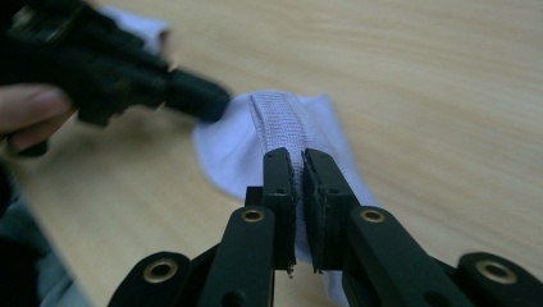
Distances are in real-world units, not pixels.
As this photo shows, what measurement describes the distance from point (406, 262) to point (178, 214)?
136 millimetres

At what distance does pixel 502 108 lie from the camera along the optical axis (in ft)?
0.52

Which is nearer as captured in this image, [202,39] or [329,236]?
[329,236]

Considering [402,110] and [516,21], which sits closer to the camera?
[402,110]

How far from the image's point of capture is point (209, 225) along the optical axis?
154mm

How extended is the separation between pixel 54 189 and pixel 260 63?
0.17 m

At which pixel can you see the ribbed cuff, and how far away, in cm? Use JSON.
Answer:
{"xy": [278, 118], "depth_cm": 13.8}

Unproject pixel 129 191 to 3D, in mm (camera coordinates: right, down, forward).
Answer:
(-91, 25, 178)

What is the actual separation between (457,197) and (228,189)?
0.12 m

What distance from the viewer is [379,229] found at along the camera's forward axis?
0.06 metres

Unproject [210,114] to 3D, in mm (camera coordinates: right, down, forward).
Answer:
(-41, -27, 191)

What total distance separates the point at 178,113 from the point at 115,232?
0.08 meters

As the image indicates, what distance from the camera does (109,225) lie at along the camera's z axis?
0.17 meters

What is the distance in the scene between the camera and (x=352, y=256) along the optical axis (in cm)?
7.1

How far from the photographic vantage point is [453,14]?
208mm

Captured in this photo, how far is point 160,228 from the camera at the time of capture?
159 millimetres

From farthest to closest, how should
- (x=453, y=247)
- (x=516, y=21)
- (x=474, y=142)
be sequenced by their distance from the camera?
(x=516, y=21) > (x=474, y=142) > (x=453, y=247)

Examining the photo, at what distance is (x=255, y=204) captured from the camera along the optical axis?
8.3cm
